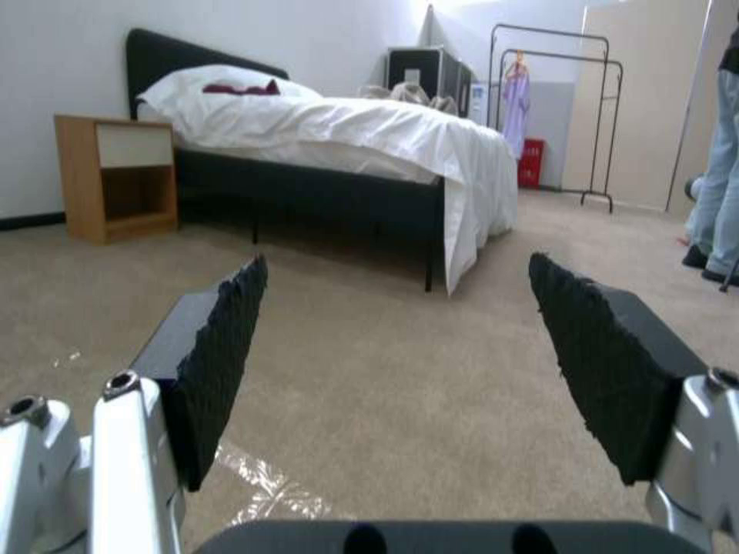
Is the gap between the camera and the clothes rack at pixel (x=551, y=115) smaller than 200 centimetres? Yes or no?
no

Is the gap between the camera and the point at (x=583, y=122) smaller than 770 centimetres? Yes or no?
yes

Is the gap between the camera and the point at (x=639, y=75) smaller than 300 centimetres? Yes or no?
no

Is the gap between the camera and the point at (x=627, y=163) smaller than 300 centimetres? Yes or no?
no

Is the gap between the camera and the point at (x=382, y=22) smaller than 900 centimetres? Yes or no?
yes

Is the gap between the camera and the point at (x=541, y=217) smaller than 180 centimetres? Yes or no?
no

